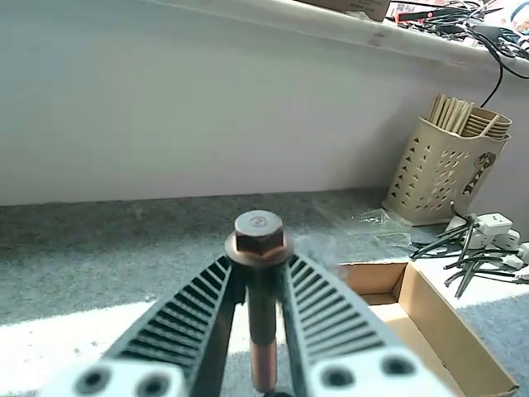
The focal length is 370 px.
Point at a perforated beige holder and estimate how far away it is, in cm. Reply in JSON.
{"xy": [449, 165], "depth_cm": 56.6}
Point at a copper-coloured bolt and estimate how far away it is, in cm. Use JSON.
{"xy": [259, 285], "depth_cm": 11.7}
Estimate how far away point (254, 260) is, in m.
0.119
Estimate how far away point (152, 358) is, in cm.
8.5
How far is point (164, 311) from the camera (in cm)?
9.8
